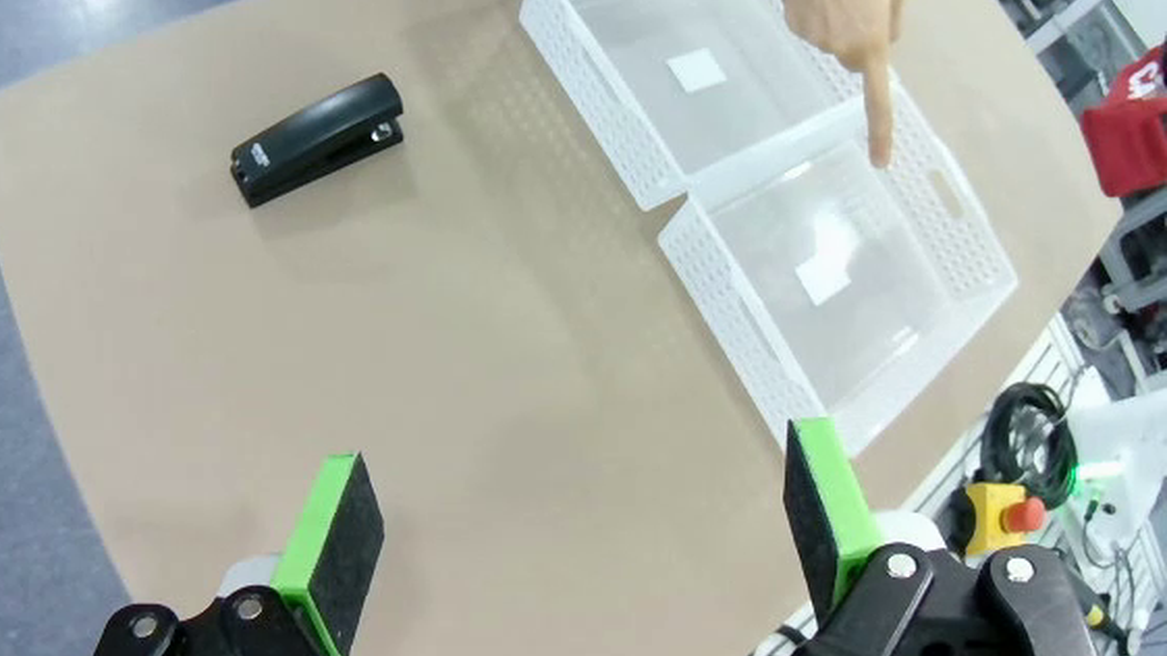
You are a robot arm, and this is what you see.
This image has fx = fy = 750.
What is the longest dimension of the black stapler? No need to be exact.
Looks like 0.12 m.

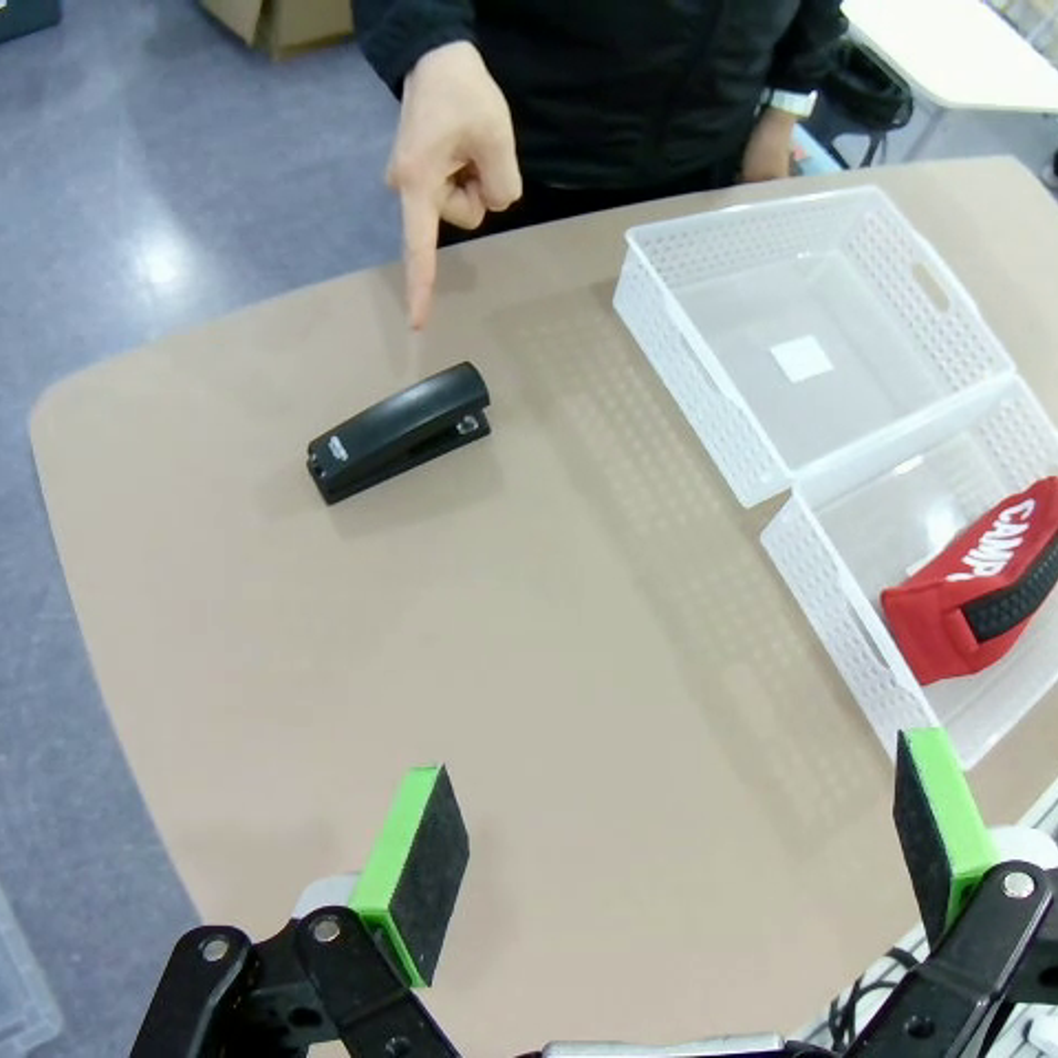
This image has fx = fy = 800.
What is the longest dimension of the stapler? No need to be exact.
Looks like 0.12 m.

